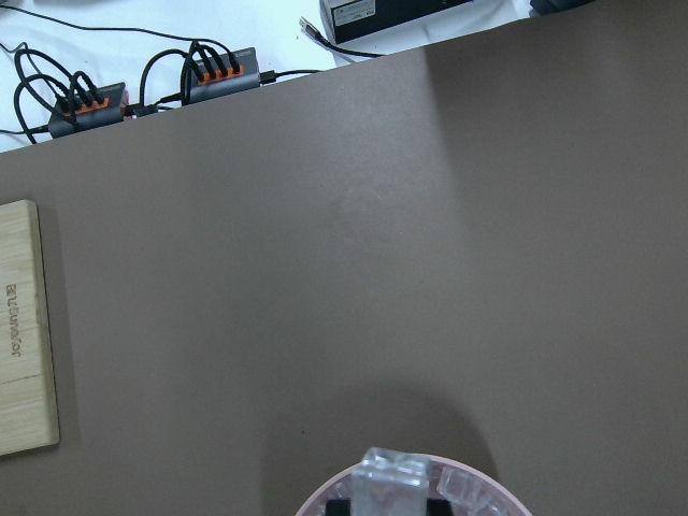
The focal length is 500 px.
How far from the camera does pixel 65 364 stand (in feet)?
1.571

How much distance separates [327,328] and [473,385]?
14.0 cm

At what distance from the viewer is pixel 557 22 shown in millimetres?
500

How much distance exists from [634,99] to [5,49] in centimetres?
78.2

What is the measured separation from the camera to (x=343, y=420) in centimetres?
44.4

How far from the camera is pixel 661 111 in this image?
472 millimetres

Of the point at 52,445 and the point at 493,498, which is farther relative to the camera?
the point at 52,445

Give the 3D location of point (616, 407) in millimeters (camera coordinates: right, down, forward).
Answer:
(232, 130, 425)

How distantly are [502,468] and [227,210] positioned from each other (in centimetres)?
34.6

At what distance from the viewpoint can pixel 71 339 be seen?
0.483m

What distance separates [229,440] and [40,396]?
18.1cm

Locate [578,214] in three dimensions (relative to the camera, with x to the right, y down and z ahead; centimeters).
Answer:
(21.6, -3.9, 46.0)

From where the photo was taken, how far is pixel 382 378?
0.448 metres

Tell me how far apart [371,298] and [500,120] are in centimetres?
21.4

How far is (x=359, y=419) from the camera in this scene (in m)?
0.443

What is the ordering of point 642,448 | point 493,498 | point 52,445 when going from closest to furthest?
point 493,498 < point 642,448 < point 52,445

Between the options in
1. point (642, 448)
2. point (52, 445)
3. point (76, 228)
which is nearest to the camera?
point (642, 448)

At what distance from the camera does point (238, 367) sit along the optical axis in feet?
1.518

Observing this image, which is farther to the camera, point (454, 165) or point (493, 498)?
point (454, 165)

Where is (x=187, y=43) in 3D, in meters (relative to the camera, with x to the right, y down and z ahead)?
(-0.206, -0.278, 0.648)

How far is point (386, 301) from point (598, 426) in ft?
0.685

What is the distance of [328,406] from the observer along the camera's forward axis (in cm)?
44.8

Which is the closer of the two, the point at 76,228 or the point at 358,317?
the point at 358,317
